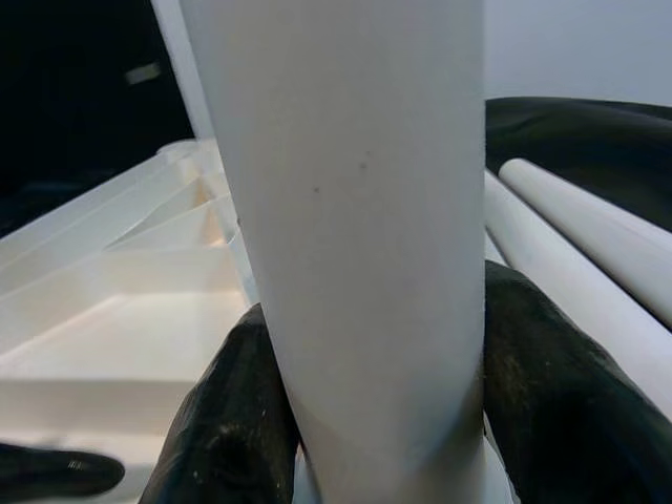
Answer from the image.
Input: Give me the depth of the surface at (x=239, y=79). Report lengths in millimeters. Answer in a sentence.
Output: The surface at (x=239, y=79) sits 53 mm from the camera.
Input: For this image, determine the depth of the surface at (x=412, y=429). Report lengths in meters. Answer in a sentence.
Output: The surface at (x=412, y=429) sits 0.064 m from the camera.
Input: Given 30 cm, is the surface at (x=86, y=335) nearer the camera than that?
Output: Yep
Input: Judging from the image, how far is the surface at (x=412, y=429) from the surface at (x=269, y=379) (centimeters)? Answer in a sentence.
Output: The distance of the surface at (x=412, y=429) from the surface at (x=269, y=379) is about 2.3 cm.
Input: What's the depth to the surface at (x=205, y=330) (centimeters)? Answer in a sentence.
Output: Seen from the camera, the surface at (x=205, y=330) lies at a depth of 23.6 cm.
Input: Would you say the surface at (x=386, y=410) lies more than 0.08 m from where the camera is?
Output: Nope
